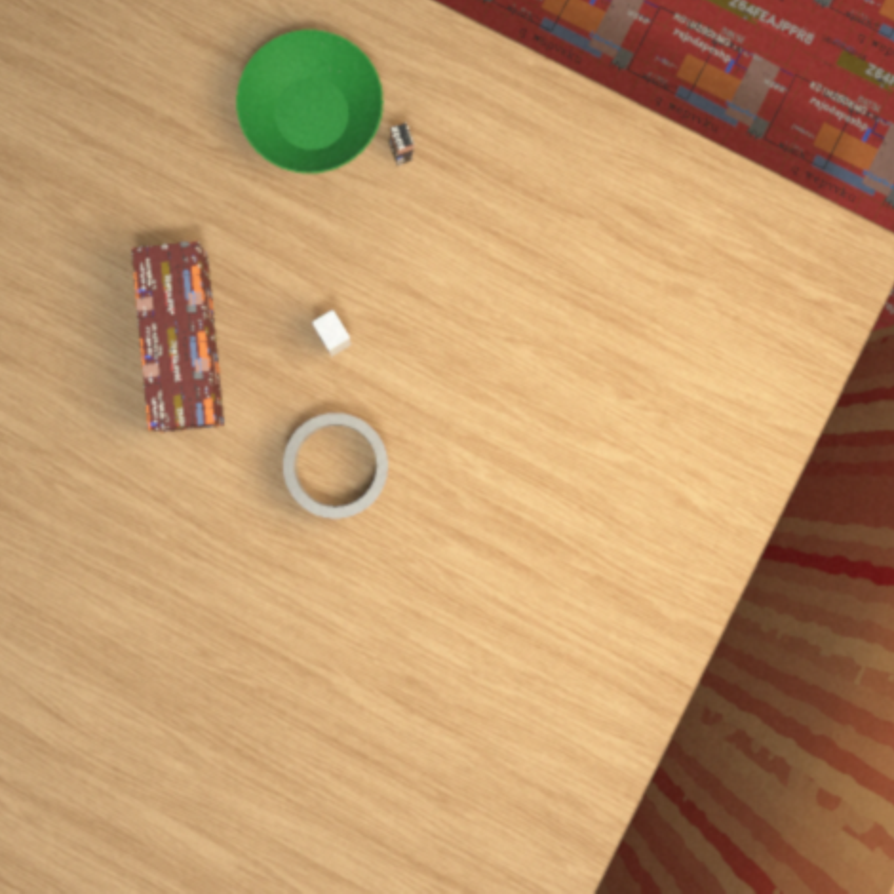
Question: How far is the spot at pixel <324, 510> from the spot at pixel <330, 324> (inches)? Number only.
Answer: 6.7

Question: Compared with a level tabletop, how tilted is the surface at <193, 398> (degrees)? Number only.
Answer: 0

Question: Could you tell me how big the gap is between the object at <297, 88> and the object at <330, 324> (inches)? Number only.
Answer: 5.2

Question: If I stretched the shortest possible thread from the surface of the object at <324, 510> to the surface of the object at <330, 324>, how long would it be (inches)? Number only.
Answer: 2.2

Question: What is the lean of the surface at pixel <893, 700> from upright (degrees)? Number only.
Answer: 0

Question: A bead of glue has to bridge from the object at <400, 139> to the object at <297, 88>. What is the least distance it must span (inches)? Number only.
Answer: 0.5

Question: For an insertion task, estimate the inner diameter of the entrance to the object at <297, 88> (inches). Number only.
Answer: 5.3

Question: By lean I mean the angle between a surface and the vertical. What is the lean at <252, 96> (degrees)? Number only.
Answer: 40

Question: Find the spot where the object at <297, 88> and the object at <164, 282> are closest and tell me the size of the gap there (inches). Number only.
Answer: 4.0

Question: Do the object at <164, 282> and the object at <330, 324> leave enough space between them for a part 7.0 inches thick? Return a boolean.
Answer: False

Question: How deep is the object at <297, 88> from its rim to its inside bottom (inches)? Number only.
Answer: 1.4

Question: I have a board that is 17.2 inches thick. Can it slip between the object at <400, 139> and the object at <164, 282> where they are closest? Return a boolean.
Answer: False

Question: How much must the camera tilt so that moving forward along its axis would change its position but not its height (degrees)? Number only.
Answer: 86

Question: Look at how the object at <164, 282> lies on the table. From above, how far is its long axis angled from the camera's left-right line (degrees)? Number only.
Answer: 84

